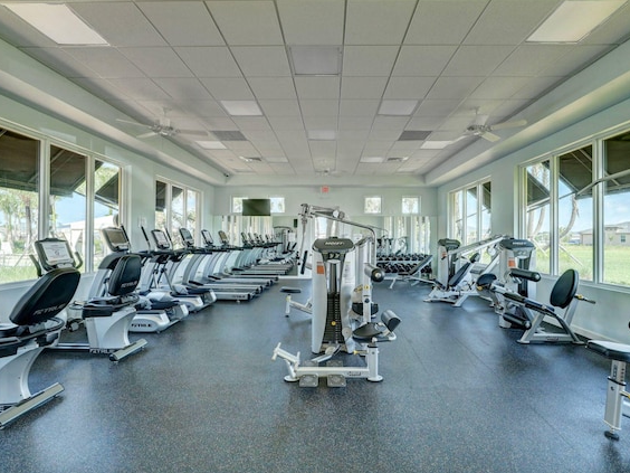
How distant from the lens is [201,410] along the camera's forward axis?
2.41 meters

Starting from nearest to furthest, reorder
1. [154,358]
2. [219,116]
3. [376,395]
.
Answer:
[376,395] < [154,358] < [219,116]

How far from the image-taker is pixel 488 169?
6.95 meters

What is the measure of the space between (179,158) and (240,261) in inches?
135

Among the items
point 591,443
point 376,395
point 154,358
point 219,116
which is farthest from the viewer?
point 219,116

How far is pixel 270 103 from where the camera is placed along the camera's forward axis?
4.73m

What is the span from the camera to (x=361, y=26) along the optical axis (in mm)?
2999

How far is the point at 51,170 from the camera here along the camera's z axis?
15.9 ft

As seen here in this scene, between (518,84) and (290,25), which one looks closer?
(290,25)

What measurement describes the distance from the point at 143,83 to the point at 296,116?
2.10 metres

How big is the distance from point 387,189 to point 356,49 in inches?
280

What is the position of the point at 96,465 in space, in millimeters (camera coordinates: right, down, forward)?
(-1181, 1243, 1852)

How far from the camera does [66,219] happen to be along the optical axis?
5.10 metres

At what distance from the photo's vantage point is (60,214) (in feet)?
16.4

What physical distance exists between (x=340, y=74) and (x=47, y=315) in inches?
140

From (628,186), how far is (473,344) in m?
2.60

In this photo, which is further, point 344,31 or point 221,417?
point 344,31

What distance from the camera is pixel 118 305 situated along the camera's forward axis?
3.44m

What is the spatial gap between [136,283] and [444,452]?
10.6ft

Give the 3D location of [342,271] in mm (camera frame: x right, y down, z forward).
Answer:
(286, 355, 3423)

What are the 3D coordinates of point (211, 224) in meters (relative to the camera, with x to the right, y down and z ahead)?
(-3.12, -0.37, 10.26)

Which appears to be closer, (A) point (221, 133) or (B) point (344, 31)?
(B) point (344, 31)

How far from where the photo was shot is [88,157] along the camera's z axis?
552 centimetres
